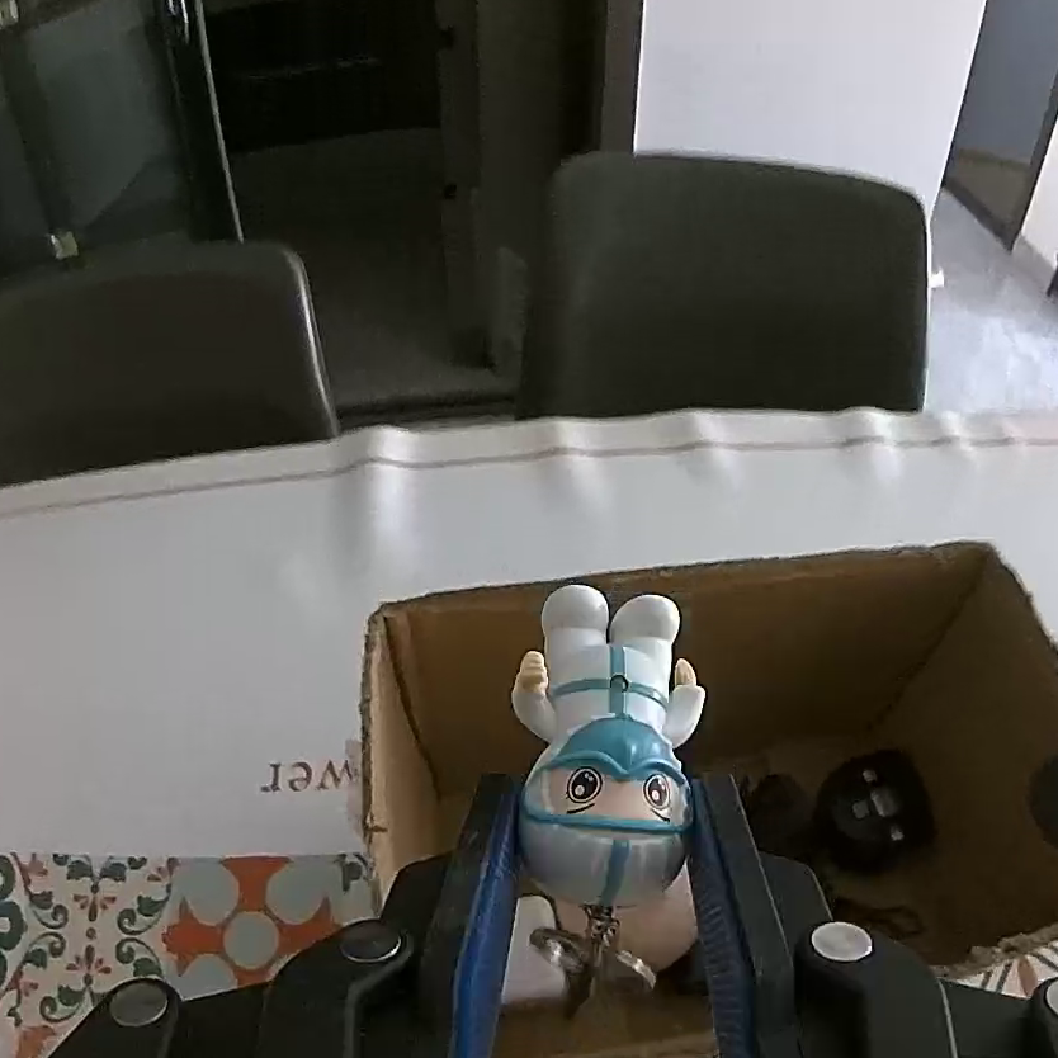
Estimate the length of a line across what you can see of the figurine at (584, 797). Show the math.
Physical span ≈ 2.5 cm
Edges: (522, 790), (689, 809)
Apparent span = √((689 − 522)² + (809 − 790)²) = 168 px
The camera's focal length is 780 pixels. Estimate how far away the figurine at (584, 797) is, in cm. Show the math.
Depth = focal length × physical span / apparent span = 780 × 2.5 / 168 = 11.6 cm
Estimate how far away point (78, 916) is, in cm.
31.1
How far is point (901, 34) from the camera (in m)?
1.001
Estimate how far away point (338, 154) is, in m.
2.670
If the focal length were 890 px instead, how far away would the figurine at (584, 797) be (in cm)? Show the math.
Depth = focal length × physical span / apparent span = 890 × 2.5 / 168 = 13.2 cm
